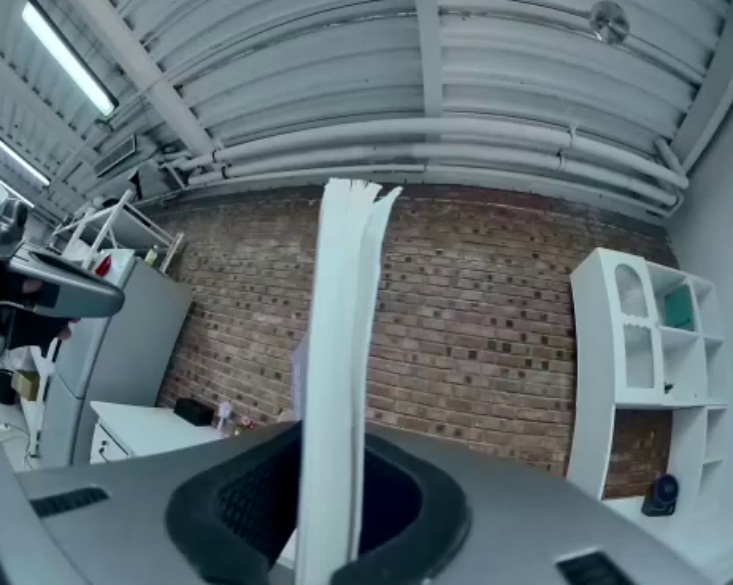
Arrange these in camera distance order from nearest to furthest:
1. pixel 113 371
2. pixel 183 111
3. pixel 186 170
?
pixel 113 371 → pixel 183 111 → pixel 186 170

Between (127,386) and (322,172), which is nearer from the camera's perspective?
(127,386)

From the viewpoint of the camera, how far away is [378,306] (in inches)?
48.88

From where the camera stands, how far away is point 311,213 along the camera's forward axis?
1.60 m

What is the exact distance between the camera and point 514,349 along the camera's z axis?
1054mm

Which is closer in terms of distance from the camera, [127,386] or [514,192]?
[127,386]

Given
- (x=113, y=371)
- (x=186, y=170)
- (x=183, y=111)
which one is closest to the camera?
(x=113, y=371)

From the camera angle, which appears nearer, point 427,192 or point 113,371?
point 113,371

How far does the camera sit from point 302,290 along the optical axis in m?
1.35

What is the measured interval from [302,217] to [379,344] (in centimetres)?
103.0

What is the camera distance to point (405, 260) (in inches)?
52.49

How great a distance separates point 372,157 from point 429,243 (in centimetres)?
64.9

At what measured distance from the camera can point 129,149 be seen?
1.46 m

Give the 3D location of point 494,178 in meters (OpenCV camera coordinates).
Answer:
(0.821, -0.714, 1.392)

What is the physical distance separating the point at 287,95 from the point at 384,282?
5.042 feet

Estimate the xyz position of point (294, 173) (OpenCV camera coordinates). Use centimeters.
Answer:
(-49.5, -86.1, 156.6)

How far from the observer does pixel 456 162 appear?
1384mm

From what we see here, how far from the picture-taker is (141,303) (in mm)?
998

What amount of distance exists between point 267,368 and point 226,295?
0.62m

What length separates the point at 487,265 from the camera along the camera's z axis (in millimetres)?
1249

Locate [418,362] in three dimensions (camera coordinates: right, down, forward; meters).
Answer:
(0.245, 0.322, 1.098)

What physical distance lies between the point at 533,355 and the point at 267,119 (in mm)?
2363

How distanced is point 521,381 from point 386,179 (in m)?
1.46
